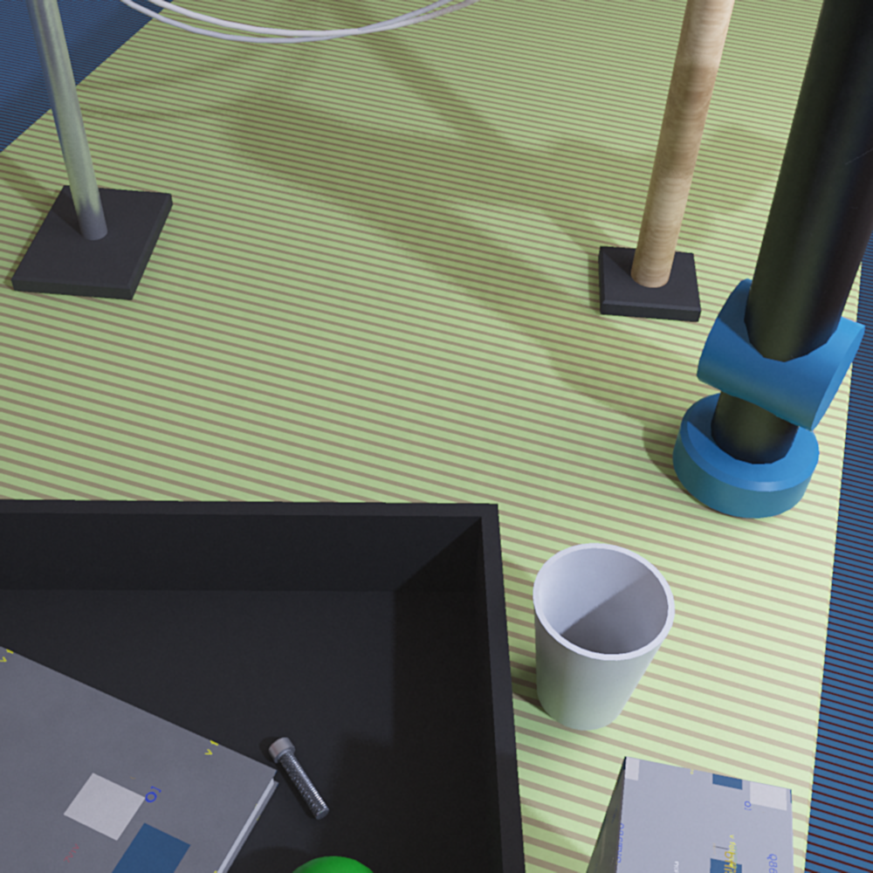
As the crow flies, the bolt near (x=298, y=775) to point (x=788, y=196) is 0.389 m.
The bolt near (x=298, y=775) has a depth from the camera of 0.570 m.
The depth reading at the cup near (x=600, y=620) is 0.617 m.
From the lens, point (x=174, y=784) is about 0.558 m away.
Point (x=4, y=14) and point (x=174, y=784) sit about 2.423 m from each other.
